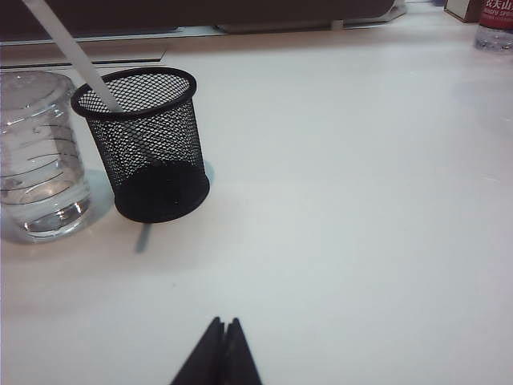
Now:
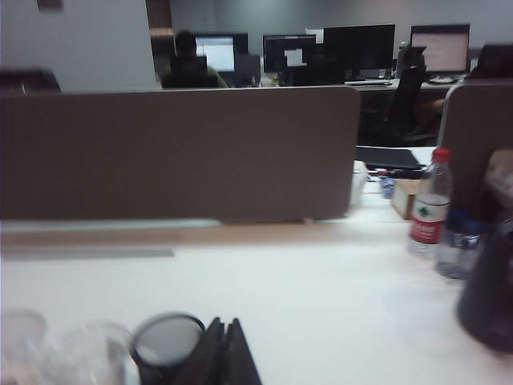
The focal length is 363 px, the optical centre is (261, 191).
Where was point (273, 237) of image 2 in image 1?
[292, 43]
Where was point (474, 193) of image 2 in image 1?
out of view
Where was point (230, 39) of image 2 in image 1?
out of view
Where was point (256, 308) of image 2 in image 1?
[272, 105]
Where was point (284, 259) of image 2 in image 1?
[308, 61]
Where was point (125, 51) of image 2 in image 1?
out of view
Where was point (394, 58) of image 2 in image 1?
out of view
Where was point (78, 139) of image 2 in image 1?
out of view
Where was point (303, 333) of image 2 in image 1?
[339, 126]
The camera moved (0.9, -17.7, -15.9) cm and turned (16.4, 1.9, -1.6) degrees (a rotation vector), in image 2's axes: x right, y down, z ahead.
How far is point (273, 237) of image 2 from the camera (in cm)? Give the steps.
Match in image 1: (292, 43)
Lens distortion: small
With the camera's turn undone = (292, 43) rotated by (-16.4, -1.9, 1.6) degrees = (281, 155)
Disparity in y = 155 - 237 = -82 px
Pixels from centre = 155 - 191 = -36 px
Depth = (focal length * move down - pixels from centre * move ahead) / disparity = (363 * (-17.7) - (-36) * (-15.9)) / (-82) = (-6425.1 - 572.4) / (-82) = -6997.5 / (-82) = 85.3 cm
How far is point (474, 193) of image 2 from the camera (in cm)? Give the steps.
Match in image 1: out of view, so can't triangulate
Depth by eye ~ 87.8 cm
